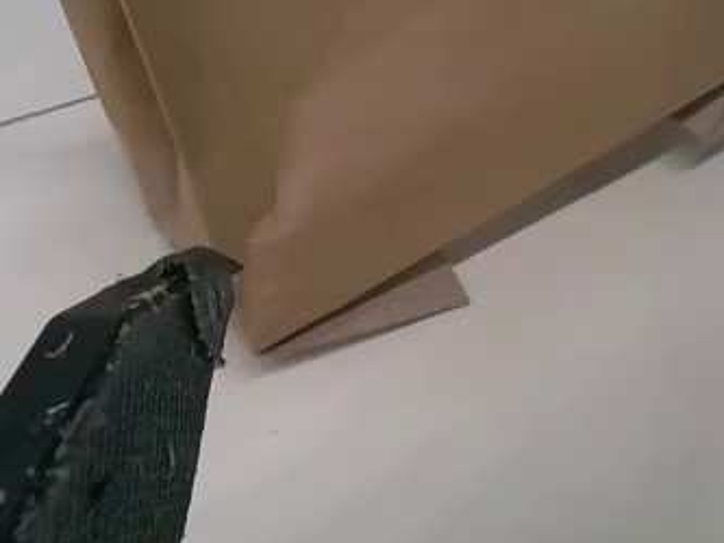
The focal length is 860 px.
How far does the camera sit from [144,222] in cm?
25.2

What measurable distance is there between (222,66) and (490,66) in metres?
0.067

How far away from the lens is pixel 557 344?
0.728 ft

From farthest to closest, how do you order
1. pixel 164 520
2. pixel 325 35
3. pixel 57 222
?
pixel 57 222
pixel 325 35
pixel 164 520

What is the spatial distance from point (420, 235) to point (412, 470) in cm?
5.9

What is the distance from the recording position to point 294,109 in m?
0.191

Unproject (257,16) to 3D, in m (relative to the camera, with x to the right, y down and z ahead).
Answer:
(-0.022, -0.053, 0.179)

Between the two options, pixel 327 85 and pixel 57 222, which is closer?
pixel 327 85

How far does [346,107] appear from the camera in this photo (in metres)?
0.196

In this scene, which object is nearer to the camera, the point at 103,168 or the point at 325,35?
the point at 325,35

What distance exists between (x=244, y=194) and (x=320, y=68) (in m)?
0.033

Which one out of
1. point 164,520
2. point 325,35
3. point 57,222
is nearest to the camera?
point 164,520

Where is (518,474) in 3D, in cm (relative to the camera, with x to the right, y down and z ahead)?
(3.6, 4.6, 19.7)

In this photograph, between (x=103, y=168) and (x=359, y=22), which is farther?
(x=103, y=168)

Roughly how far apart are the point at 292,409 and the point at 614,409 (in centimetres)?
7.8

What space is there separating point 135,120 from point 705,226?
16.5cm

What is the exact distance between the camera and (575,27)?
215mm

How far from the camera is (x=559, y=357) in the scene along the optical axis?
0.719 ft

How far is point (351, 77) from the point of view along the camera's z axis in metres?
0.194

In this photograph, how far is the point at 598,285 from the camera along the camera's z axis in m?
0.236

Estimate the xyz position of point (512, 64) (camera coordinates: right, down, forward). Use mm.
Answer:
(38, -52, 211)

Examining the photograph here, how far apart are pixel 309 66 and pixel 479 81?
0.147 ft

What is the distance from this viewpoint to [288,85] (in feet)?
0.619
